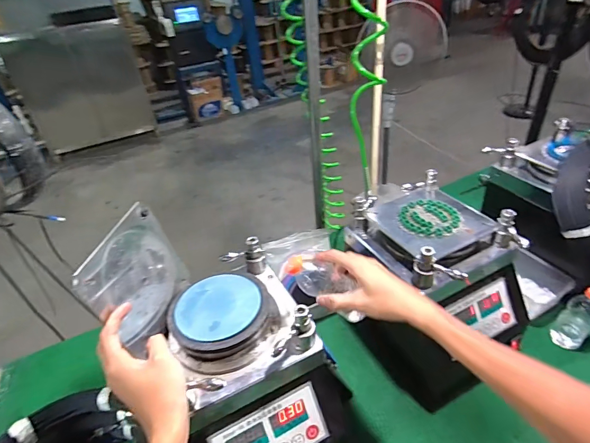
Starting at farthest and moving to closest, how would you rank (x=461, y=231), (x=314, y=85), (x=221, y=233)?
(x=221, y=233)
(x=314, y=85)
(x=461, y=231)

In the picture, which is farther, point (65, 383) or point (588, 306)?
point (65, 383)

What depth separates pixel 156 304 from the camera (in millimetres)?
531

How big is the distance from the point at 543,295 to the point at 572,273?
0.291 ft

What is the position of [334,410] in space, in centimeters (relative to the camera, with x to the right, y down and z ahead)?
(5.7, 27.5, 52.7)

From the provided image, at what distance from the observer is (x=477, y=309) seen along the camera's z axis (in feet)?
2.02

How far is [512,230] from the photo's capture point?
1.974 feet

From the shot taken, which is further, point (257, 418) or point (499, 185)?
point (499, 185)

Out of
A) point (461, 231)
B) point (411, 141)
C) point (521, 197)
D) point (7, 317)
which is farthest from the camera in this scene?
point (411, 141)

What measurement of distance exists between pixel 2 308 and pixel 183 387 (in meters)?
1.47

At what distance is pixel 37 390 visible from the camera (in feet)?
2.53

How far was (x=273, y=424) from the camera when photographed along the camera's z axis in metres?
0.50

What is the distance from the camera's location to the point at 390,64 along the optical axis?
1.88m

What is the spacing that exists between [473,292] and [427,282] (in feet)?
0.40

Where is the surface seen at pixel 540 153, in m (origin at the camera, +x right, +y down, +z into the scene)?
(0.554, -0.152, 0.816)

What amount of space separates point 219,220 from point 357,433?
2.34m

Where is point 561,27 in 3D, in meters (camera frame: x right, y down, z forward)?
(0.873, -0.636, 1.186)

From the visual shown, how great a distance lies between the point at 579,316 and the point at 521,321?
0.14 metres

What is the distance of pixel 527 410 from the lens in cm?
35.4

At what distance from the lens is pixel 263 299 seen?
0.54 m

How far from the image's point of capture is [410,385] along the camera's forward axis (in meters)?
0.68

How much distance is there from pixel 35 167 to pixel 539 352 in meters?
1.11

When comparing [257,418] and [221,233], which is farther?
[221,233]
